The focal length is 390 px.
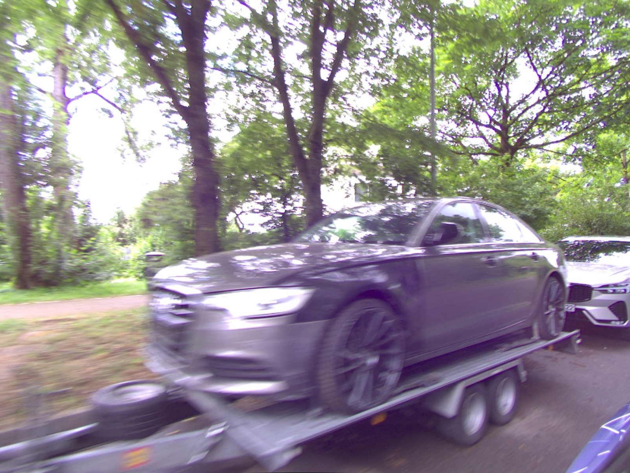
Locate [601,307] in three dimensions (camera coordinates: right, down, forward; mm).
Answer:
(4329, 1033, 6081)

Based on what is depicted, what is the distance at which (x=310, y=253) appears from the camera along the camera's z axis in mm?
2402

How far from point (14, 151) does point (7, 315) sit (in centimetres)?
539

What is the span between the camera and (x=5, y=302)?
815 cm

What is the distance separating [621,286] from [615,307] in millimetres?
376

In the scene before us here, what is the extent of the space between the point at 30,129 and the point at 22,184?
1814 mm

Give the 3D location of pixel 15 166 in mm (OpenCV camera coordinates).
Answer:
(-7811, -1755, 9882)

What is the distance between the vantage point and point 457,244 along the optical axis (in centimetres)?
307

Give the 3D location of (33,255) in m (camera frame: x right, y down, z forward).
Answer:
(-7.29, 0.48, 9.88)

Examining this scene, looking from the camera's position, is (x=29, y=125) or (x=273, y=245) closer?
(x=273, y=245)

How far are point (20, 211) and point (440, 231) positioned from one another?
10.7 m

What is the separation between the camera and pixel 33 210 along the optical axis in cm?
991

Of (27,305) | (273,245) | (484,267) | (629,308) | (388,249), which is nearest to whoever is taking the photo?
(388,249)

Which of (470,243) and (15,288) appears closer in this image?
(470,243)

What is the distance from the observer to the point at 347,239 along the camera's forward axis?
3172 millimetres

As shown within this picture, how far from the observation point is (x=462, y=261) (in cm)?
305

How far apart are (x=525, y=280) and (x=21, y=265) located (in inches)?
452

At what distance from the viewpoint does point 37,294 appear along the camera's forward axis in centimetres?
918

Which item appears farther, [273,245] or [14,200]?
[14,200]

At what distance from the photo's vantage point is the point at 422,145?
6408 mm

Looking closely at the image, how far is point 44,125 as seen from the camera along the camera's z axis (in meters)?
10.1

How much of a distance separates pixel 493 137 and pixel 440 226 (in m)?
16.7

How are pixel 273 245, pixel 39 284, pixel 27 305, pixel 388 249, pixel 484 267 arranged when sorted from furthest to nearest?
pixel 39 284, pixel 27 305, pixel 484 267, pixel 273 245, pixel 388 249
